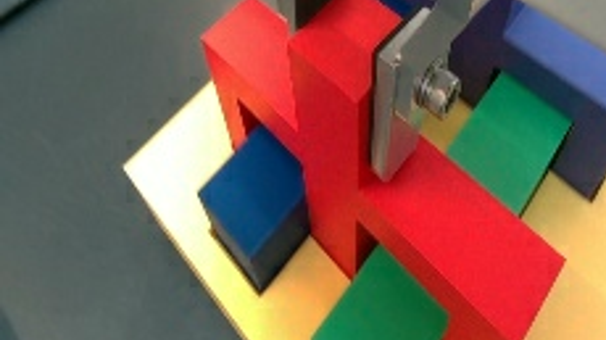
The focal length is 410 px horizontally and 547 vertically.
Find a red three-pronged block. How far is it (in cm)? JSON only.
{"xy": [312, 88], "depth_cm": 14.0}
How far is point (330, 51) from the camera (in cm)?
13.5
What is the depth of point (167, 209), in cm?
21.2
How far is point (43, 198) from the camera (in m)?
0.282
